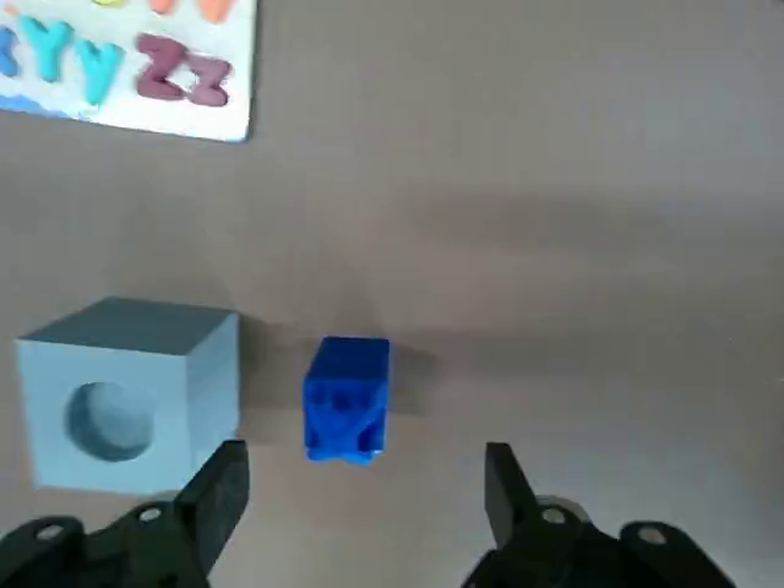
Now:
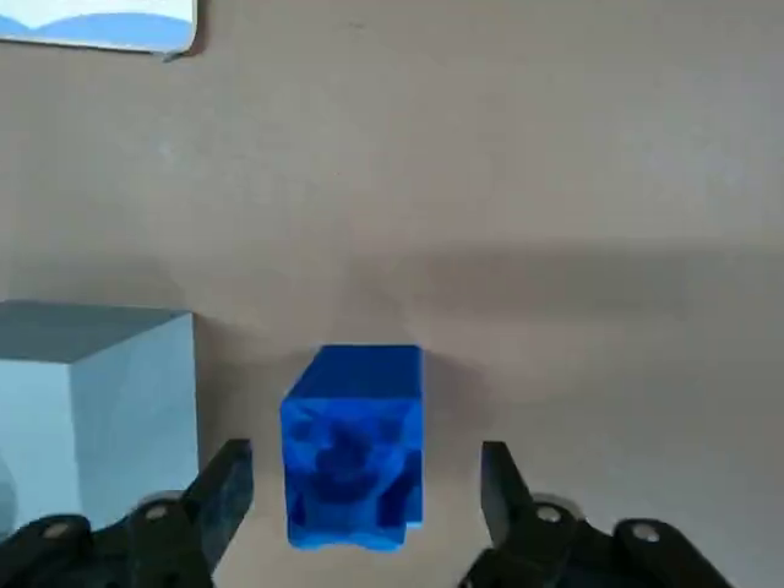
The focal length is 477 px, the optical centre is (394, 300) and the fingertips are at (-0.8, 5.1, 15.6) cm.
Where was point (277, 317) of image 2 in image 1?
[295, 316]
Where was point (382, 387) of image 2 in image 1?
[364, 371]
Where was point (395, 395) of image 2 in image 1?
[371, 376]
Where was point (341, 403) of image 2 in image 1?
[339, 381]
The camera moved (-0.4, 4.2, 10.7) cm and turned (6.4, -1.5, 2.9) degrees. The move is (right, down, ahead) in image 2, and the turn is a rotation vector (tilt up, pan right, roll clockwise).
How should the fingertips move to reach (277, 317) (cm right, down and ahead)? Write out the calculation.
Match in image 1: (295, 316)
Lens distortion: small
Corrected for the turn = (295, 316) rotated by (-6.4, 1.5, -2.9) degrees = (309, 374)
Disparity in y = 374 - 317 = 57 px
Pixels from centre = 374 - 300 = 74 px
Depth = (focal length · move down - pixels from centre · move ahead) / disparity = (477 · 4.2 - 74 · 10.7) / 57 = (2003.4 - 791.8) / 57 = 1211.6 / 57 = 21.3 cm
Right of the camera = (x - centre x) · depth / focal length = (277 - 394) · 21.3 / 477 = -5.2 cm
Down from the camera = (y - centre y) · depth / focal length = (317 - 300) · 21.3 / 477 = 0.8 cm
Offset = (right, down, depth) - fingertips = (-5.2, 0.8, 21.3) - (-0.8, 5.1, 15.6) = (-4.4, -4.3, 5.7) cm
Between the fingers? no
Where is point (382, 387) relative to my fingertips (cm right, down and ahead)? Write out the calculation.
Match in image 1: (364, 371)
Lens distortion: small
Corrected for the turn = (364, 371) rotated by (-6.4, 1.5, -2.9) degrees = (381, 428)
Disparity in y = 428 - 387 = 41 px
Pixels from centre = 428 - 300 = 128 px
Depth = (focal length · move down - pixels from centre · move ahead) / disparity = (477 · 4.2 - 128 · 10.7) / 41 = (2003.4 - 1369.6) / 41 = 633.8 / 41 = 15.5 cm
Right of the camera = (x - centre x) · depth / focal length = (382 - 394) · 15.5 / 477 = -0.4 cm
Down from the camera = (y - centre y) · depth / focal length = (387 - 300) · 15.5 / 477 = 2.8 cm
Offset = (right, down, depth) - fingertips = (-0.4, 2.8, 15.5) - (-0.8, 5.1, 15.6) = (0.4, -2.3, -0.1) cm
Between the fingers? no
